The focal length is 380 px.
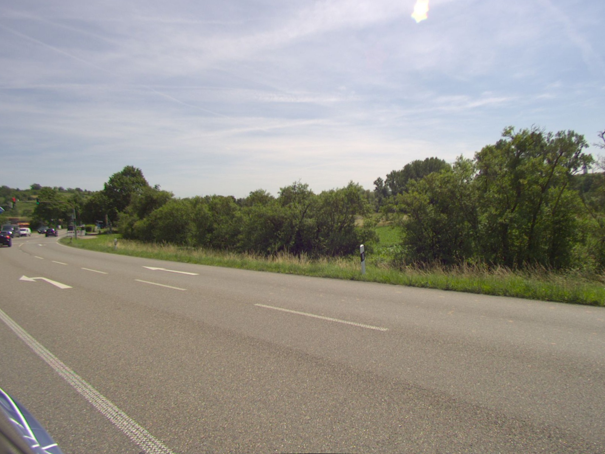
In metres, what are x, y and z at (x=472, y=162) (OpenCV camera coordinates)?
(8.37, -3.08, 18.28)

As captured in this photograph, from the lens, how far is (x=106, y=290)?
33.1ft

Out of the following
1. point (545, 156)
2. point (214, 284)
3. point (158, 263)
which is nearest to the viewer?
point (214, 284)

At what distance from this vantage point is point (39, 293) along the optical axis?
9.92 meters

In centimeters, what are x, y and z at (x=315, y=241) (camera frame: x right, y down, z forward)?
(86, 92, 2434)

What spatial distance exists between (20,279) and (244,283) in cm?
822

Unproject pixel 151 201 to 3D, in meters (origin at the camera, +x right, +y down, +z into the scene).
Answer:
(-18.83, -3.13, 47.86)

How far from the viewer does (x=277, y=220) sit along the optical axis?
953 inches

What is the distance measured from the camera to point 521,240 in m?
15.2

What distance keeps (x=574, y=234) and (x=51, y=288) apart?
17.6 m

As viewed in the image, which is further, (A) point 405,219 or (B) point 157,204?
(B) point 157,204

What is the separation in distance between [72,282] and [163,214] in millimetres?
29442

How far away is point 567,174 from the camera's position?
46.7 feet

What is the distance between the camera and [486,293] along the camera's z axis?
842 centimetres

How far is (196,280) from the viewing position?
11815 mm

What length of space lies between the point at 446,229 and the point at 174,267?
39.6 ft

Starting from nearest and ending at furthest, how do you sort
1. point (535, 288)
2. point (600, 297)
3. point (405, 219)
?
point (600, 297), point (535, 288), point (405, 219)

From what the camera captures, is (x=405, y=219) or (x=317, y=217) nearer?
(x=405, y=219)

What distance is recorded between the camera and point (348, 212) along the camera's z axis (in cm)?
2322

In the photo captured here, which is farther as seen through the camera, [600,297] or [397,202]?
[397,202]

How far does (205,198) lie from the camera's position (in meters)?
34.9

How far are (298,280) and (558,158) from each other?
10833 millimetres

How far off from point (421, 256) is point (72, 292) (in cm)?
1335
